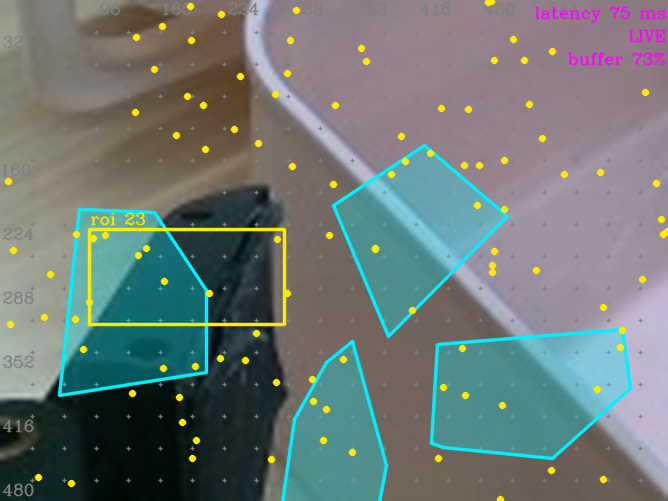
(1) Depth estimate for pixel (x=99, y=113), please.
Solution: ~12.6 inches.
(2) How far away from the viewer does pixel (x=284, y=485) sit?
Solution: ~10.1 inches.
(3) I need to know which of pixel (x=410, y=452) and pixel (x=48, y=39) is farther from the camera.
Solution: Pixel (x=48, y=39).
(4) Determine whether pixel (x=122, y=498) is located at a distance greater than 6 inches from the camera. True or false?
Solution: False.
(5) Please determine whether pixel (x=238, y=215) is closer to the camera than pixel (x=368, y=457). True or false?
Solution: True.
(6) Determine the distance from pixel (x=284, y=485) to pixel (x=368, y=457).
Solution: ~2.1 inches.
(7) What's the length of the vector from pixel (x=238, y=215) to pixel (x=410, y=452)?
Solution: ~4.0 inches.
